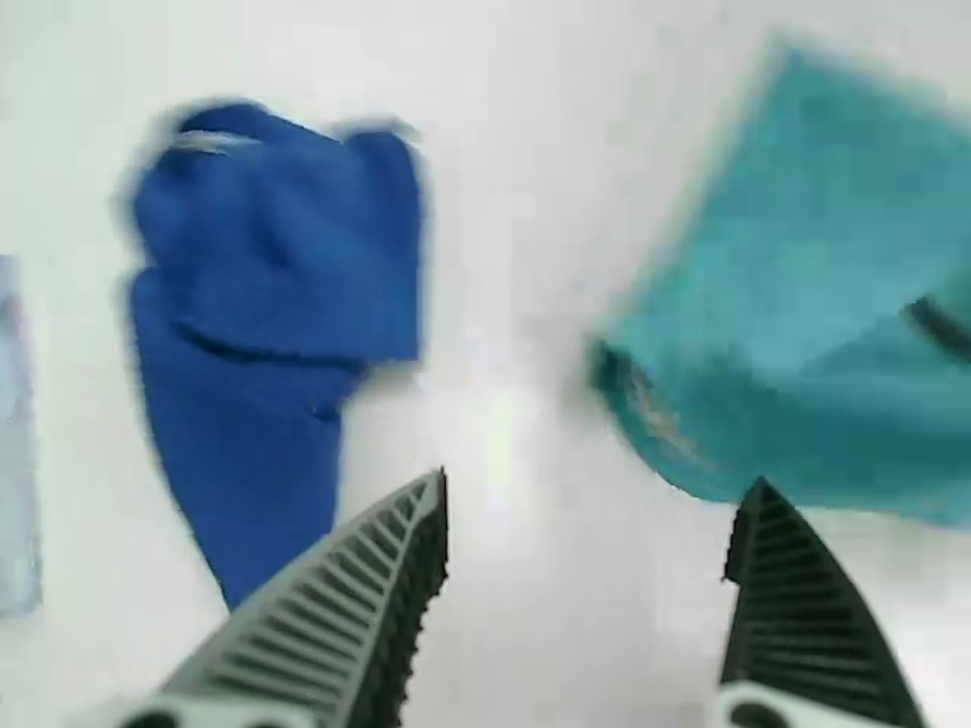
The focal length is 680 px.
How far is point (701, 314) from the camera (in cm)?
26.6
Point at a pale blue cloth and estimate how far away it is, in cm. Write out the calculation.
Location: (14, 442)
Edge pixels: (21, 314), (21, 615)
Size in pixels = 615 - 314 = 301 px
Real size ≈ 17.1 cm
Depth = focal length * real size / size in pixels = 680 * 17.1 / 301 = 38.6 cm
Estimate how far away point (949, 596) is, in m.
0.246
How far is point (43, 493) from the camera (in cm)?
39.9
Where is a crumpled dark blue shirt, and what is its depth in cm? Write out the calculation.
Location: (273, 304)
Edge pixels: (134, 353), (415, 359)
Size in pixels = sqrt((415 - 134)^2 + (359 - 353)^2) = 281 px
Real size ≈ 13.2 cm
Depth = focal length * real size / size in pixels = 680 * 13.2 / 281 = 31.9 cm
